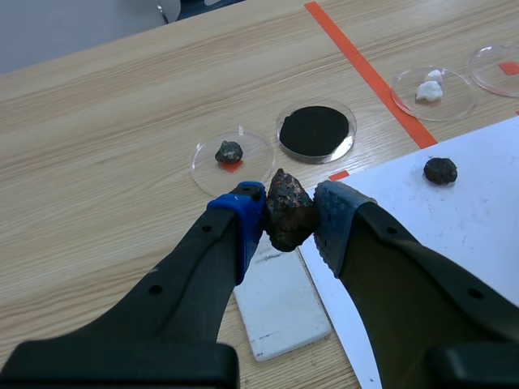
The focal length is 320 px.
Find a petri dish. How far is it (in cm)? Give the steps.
Position in the image: (456, 103)
Endpoints: (392, 93), (474, 93)
Size in pixels = 474 - 392 = 82 px
Physical size ≈ 9.1 cm
Depth = focal length * physical size / size in pixels = 320 * 9.1 / 82 = 35.5 cm
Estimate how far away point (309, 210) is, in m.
0.138
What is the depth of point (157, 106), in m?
0.415
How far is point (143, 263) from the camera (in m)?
0.299
